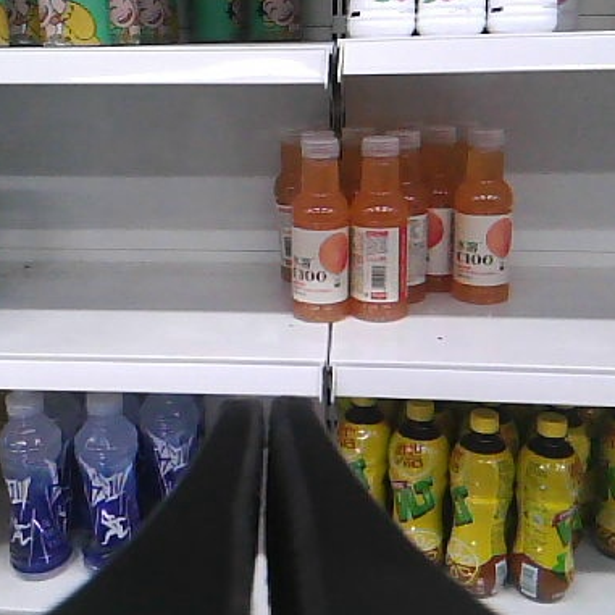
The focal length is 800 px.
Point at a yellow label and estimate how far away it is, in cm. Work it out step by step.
Location: (417, 464)
Endpoints: (394, 497), (443, 497)
Apparent size = 443 − 394 = 49 px
Real size ≈ 5.3 cm
Depth = focal length × real size ÷ apparent size = 800 × 5.3 ÷ 49 = 86.5 cm
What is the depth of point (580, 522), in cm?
95.0
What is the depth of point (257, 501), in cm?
9.0
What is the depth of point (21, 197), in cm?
111.2
